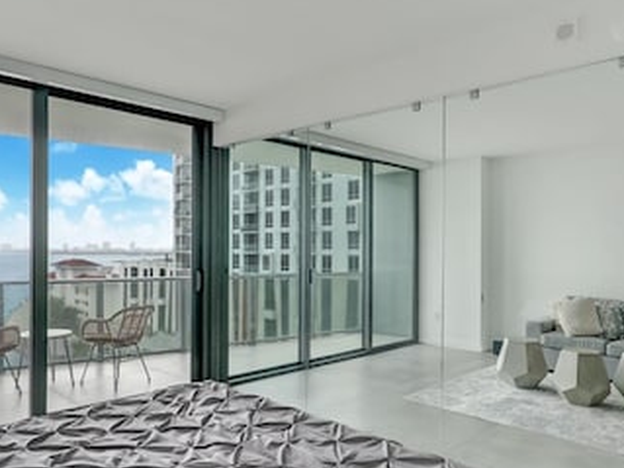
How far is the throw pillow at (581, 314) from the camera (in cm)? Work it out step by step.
Edges: (555, 316), (600, 316)
True size ≈ 26.7 cm
Size in pixels = 600 - 555 = 45 px
Focal length ≈ 530 px
Depth = focal length * true size / size in pixels = 530 * 26.7 / 45 = 314.5 cm
